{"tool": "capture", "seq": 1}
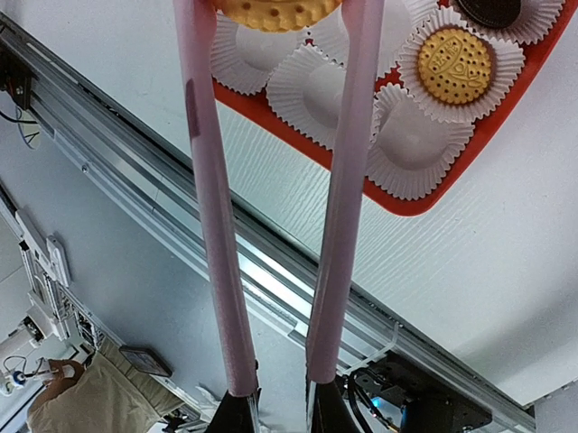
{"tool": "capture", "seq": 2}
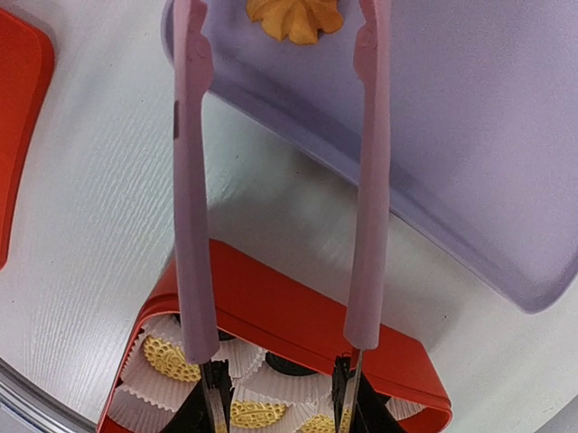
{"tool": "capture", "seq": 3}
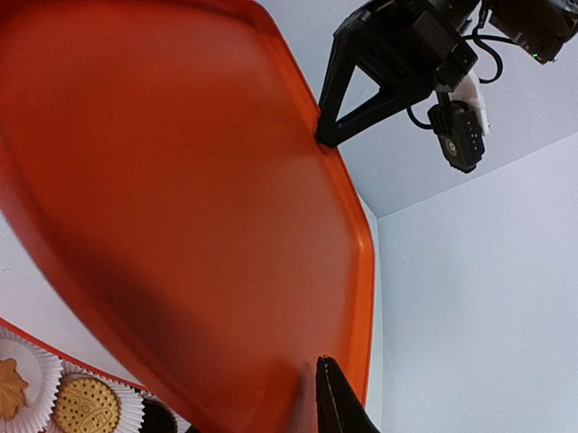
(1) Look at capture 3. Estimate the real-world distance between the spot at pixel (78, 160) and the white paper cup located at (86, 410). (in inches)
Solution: Approx. 7.4 inches
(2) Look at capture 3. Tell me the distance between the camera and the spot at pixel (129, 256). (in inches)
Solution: Approx. 2.9 inches
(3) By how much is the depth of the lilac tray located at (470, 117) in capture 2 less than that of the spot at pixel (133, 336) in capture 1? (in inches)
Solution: 16.4 inches
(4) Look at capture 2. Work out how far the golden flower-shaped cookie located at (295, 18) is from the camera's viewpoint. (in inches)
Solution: Approx. 4.4 inches
